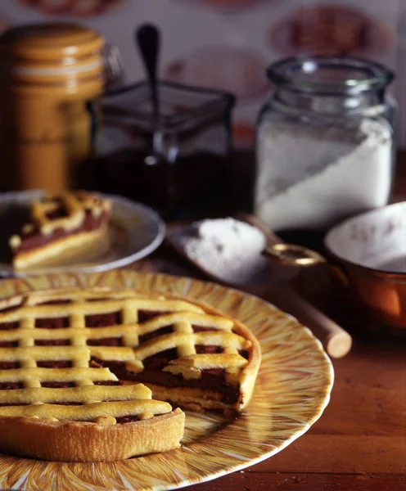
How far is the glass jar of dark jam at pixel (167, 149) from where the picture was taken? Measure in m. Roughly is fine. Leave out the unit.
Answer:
1.03
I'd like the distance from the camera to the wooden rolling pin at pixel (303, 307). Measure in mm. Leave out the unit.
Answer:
869
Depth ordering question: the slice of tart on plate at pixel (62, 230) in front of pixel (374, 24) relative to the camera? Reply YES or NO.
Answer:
YES
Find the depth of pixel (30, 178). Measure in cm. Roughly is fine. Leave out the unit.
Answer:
110
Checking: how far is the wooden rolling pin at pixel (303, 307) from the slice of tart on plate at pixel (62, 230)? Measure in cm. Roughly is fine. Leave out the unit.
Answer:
26
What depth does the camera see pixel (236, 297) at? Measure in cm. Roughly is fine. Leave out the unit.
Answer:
88
